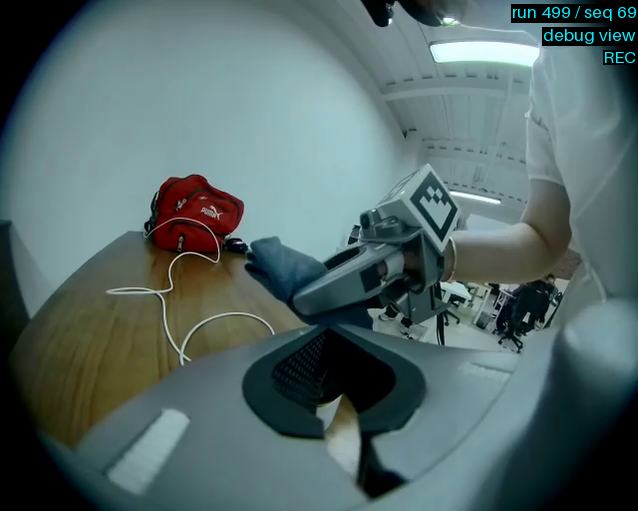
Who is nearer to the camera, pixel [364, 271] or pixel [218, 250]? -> pixel [364, 271]
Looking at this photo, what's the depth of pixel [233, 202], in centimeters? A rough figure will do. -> 62
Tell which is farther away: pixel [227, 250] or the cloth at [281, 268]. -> pixel [227, 250]
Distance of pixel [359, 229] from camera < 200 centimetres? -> yes
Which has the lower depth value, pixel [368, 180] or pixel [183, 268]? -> pixel [183, 268]
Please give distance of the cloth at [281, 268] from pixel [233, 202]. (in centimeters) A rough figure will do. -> 67
